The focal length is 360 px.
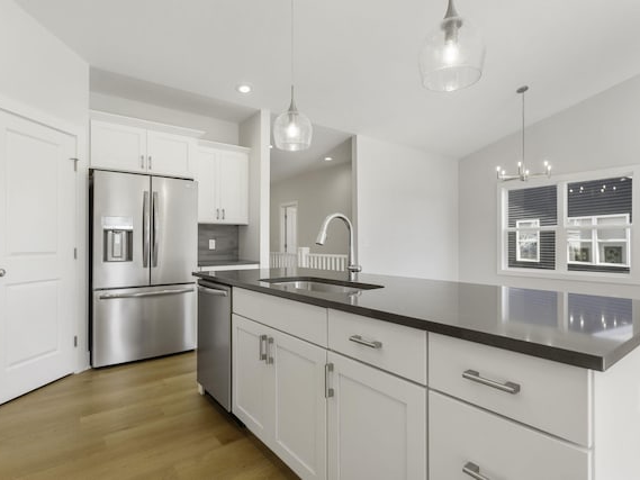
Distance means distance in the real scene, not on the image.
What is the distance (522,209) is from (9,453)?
712 centimetres

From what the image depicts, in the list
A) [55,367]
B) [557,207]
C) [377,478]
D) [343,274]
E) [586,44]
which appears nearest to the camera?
[377,478]

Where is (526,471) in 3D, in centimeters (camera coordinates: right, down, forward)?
(50, 55, 86)

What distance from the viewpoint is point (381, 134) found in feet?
18.2

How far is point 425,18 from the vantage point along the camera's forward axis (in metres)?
3.26

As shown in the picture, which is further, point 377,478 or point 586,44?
point 586,44

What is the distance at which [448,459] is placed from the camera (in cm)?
103

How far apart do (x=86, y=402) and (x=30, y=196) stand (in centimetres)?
160

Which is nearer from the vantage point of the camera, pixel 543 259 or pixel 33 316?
pixel 33 316

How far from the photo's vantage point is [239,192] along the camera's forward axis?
4.56 metres

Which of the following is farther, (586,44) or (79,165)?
(586,44)

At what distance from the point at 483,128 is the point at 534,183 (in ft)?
4.52

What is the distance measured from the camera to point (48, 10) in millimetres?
2738

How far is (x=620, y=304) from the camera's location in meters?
1.28

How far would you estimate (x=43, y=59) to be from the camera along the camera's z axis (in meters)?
2.89

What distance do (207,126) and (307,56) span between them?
5.77 feet

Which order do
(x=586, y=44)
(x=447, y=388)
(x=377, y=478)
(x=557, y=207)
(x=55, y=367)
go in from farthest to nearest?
(x=557, y=207) > (x=586, y=44) > (x=55, y=367) > (x=377, y=478) > (x=447, y=388)

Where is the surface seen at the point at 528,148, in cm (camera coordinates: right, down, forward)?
(360, -157, 619)

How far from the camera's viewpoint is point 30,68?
9.13 feet

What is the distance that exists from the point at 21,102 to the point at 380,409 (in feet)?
10.6

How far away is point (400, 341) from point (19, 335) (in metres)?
2.96

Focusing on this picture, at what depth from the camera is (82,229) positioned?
3288mm

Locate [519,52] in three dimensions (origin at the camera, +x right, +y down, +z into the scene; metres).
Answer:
(2.21, -2.08, 3.98)
